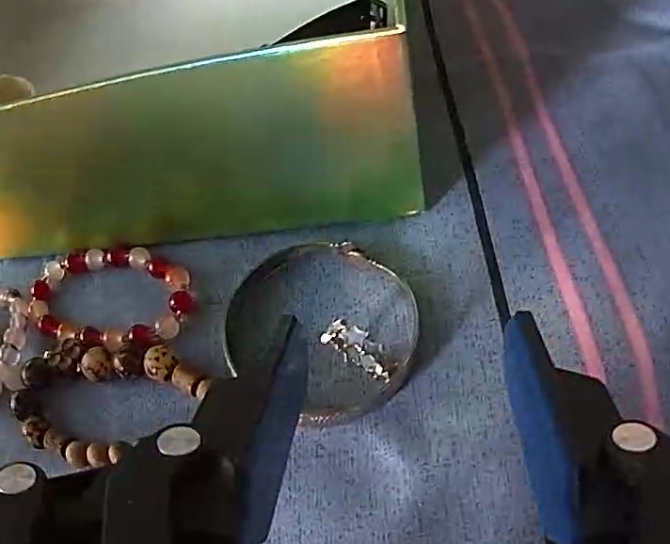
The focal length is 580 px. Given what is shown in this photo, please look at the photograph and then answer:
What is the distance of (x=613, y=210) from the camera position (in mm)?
176

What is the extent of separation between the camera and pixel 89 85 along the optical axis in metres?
0.142

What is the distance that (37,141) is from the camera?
0.158 meters

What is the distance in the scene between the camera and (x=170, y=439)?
0.084 meters

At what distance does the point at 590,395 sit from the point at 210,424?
0.203ft

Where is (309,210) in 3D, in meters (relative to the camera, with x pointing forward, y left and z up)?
(0.186, 0.008, 0.020)

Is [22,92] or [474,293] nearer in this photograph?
[474,293]

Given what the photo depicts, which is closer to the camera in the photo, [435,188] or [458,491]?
[458,491]

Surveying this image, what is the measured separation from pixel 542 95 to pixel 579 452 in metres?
0.169

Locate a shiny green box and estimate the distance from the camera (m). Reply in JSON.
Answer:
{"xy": [136, 155], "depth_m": 0.164}

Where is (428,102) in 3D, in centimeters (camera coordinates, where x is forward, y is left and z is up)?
(21.7, -3.6, 6.6)

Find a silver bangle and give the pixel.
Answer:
(325,334)

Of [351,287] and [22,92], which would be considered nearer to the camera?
[351,287]

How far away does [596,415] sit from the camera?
85mm

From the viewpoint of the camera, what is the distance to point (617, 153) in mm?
188

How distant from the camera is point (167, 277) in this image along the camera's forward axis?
0.631 feet

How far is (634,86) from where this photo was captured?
0.203m

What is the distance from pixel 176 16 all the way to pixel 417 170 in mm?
199

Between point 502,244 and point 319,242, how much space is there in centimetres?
5.9
